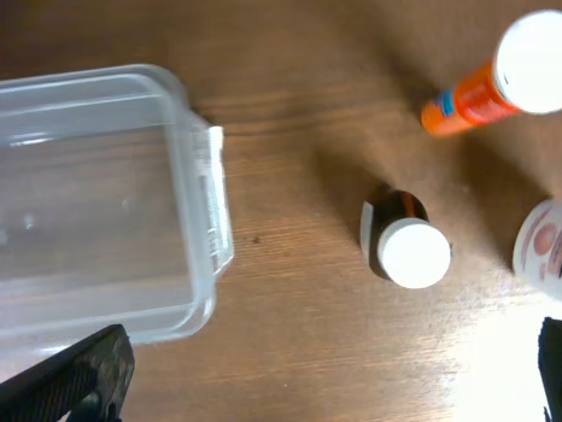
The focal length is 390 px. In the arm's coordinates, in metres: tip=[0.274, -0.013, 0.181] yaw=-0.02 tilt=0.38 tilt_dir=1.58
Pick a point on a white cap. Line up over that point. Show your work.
White cap: pixel (413, 247)
Going straight down, the gripper lands at: (323, 239)
Gap right in the picture ≈ 0.040 m
Gap up in the picture ≈ 0.012 m (measured parallel to the ground, though from here the point appears below the landing spot)
Picture right, in the arm's axes = (cos(yaw), sin(yaw)) = (cos(-0.02), sin(-0.02)) = (1.000, -0.020)
Picture up, in the arm's axes = (-sin(yaw), cos(yaw)) = (0.020, 1.000)
Move = gap right × picture right + gap up × picture up = 0.040 × (1.000, -0.020) + 0.012 × (0.020, 1.000) = (0.040, 0.011) m
Target = tip + move = (0.274, -0.013) + (0.040, 0.011) = (0.314, -0.002) m
Distance to move = √(0.040² + 0.011²) = 0.041 m
Already lined up (within 0.02 m)? 0.041 ≥ 0.02, so no
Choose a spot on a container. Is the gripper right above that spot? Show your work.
Container: pixel (86, 234)
Going straight down, the gripper lands at: (323, 239)
Gap right in the picture ≈ -0.175 m
Gap up in the picture ≈ 0.001 m
Picture right, in the arm's axes = (cos(yaw), sin(yaw)) = (cos(-0.02), sin(-0.02)) = (1.000, -0.020)
Picture up, in the arm's axes = (-sin(yaw), cos(yaw)) = (0.020, 1.000)
Move = gap right × picture right + gap up × picture up = -0.175 × (1.000, -0.020) + 0.001 × (0.020, 1.000) = (-0.175, 0.004) m
Target = tip + move = (0.274, -0.013) + (-0.175, 0.004) = (0.099, -0.009) m
Distance to move = √((-0.175)² + 0.004²) = 0.175 m
Lined up (within 0.02 m)? 0.175 ≥ 0.02, so no
